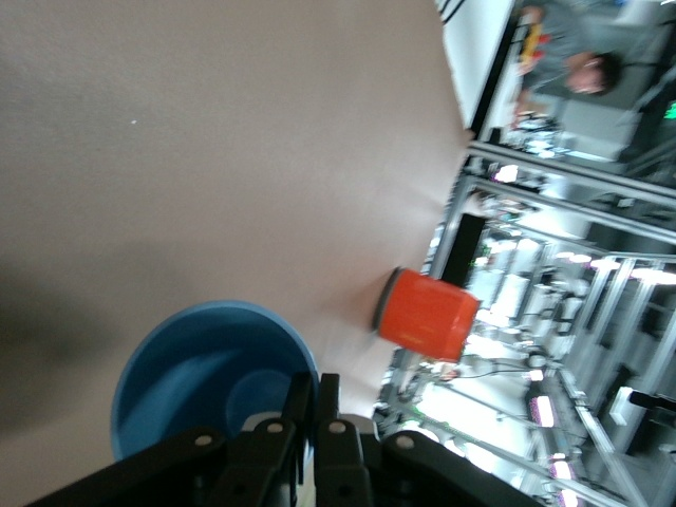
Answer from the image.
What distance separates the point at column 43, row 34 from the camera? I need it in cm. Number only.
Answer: 16.5
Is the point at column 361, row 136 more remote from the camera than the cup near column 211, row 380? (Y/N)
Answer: Y
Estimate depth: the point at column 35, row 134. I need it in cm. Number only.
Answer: 17.4
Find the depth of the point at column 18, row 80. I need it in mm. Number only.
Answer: 163
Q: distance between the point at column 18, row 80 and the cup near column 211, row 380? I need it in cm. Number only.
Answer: 15.0
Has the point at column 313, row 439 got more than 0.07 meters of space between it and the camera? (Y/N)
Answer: Y
